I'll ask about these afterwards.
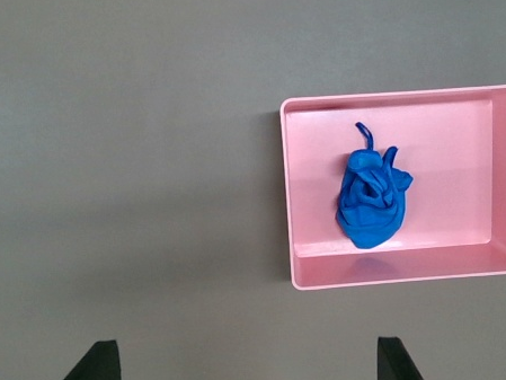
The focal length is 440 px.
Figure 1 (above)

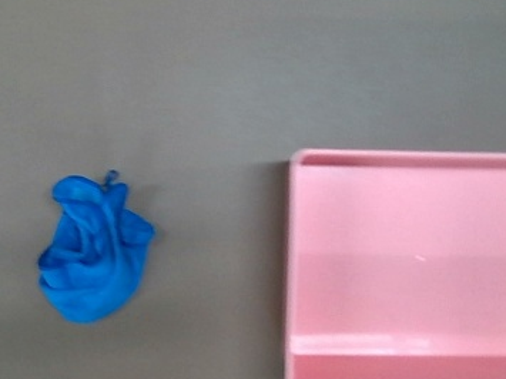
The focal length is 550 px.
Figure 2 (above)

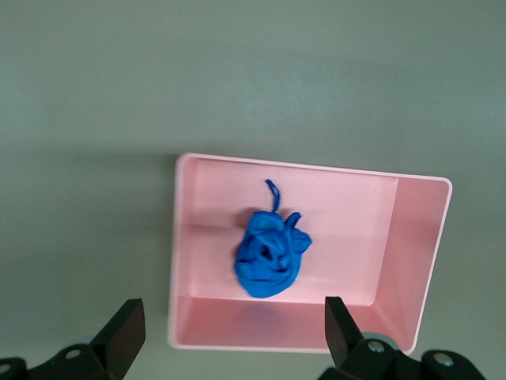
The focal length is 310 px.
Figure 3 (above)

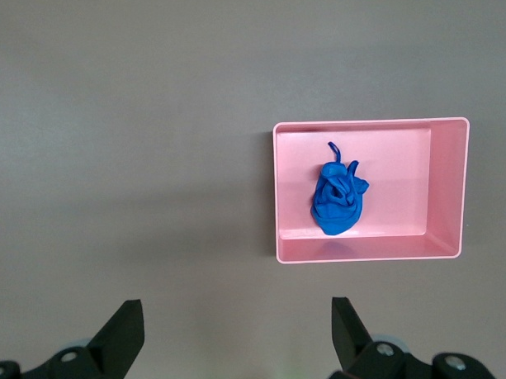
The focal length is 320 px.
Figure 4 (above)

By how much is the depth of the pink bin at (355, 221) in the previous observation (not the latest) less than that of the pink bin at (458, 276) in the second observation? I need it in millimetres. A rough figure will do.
160
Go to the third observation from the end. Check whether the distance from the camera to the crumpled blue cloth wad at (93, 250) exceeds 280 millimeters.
Yep
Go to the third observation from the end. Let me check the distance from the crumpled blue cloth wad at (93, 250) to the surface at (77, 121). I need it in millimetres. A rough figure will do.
139
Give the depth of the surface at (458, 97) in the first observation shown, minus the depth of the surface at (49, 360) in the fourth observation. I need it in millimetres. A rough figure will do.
501
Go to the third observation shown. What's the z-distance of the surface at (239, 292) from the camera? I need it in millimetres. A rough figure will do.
479
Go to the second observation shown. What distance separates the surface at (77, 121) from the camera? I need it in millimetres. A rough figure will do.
590
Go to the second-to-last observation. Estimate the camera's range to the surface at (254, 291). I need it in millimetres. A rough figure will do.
465
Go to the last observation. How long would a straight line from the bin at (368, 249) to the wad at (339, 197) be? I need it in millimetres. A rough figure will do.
113
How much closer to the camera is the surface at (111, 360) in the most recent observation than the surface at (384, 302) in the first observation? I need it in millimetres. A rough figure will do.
540
